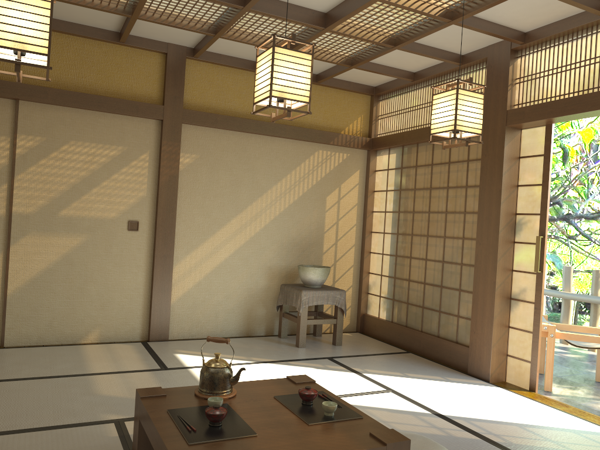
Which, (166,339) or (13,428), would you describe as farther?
(166,339)

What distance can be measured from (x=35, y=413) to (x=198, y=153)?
3.00 m

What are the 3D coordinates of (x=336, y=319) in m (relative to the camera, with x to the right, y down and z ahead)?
(0.38, 1.00, 5.50)

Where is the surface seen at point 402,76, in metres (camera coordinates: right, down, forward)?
(1.10, -1.60, 5.59)

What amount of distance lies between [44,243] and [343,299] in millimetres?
2970

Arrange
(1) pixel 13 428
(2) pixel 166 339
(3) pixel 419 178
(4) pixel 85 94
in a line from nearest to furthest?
(1) pixel 13 428
(4) pixel 85 94
(2) pixel 166 339
(3) pixel 419 178

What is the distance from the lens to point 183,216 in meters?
5.38

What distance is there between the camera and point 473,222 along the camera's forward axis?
4890 mm

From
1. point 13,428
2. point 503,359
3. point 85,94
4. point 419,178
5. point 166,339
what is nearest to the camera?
point 13,428

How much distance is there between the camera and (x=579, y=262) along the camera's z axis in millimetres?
9488

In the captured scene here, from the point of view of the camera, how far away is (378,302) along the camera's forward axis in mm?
6168

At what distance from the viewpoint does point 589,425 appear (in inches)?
141

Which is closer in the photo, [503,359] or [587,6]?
[587,6]

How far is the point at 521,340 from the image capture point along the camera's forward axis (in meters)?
4.47

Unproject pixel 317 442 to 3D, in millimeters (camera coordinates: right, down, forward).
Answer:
(73, 923, 2209)

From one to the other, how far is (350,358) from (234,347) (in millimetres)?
1147

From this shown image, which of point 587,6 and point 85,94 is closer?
point 587,6

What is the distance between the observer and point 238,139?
5.63 metres

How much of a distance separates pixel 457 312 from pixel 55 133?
415cm

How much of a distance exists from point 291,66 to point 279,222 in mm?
3442

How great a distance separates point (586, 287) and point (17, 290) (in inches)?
358

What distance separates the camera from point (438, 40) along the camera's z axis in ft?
15.3

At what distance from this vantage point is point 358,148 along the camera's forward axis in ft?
20.6
